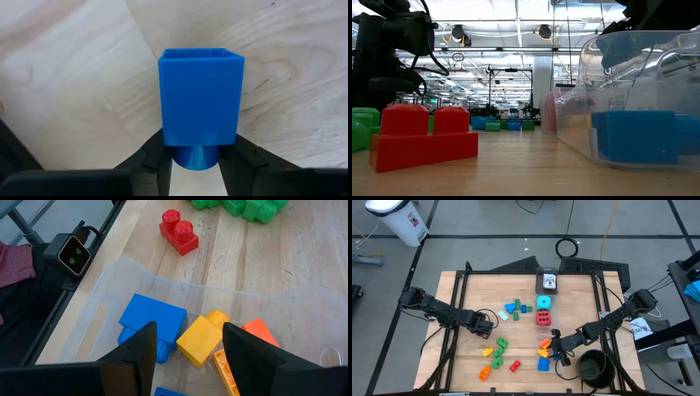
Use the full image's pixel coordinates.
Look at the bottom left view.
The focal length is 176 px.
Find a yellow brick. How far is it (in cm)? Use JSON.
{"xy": [204, 335], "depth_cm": 16.9}
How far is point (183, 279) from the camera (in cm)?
24.3
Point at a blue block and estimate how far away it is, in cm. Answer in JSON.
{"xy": [152, 312], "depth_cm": 18.5}
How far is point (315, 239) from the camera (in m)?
0.247
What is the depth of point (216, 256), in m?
0.254
